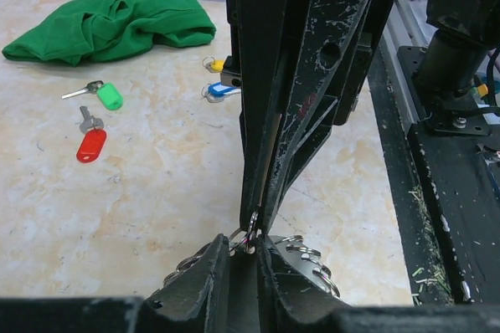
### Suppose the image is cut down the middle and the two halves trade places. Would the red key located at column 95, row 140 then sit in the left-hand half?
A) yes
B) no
B

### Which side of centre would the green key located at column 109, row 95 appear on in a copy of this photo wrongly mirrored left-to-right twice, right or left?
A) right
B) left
B

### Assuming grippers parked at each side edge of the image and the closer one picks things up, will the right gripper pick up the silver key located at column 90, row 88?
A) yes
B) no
B

